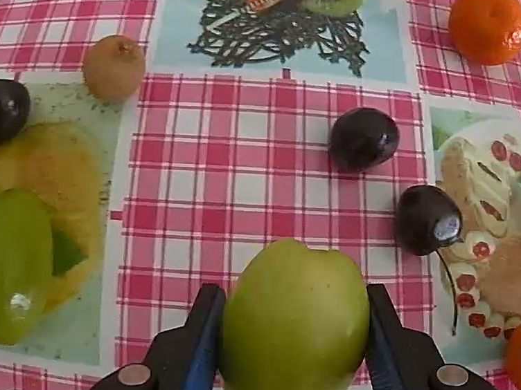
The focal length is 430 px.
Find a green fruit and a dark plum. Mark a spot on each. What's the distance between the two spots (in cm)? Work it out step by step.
Green fruit: at (297, 308), depth ≈ 9.3 cm
Dark plum: at (362, 137), depth ≈ 15.3 cm
Difference in the image plane ≈ 5.1 cm
Depth difference = 15.3 - 9.3 = 6.0 cm
Straight-line distance = √(difference in the image plane² + depth difference²) = √(5.1² + 6.0²) = 7.9 cm
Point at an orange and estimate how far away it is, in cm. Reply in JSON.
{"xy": [489, 25], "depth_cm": 16.8}
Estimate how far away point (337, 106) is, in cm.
17.6
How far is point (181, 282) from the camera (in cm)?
14.9
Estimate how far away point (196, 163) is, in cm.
16.2
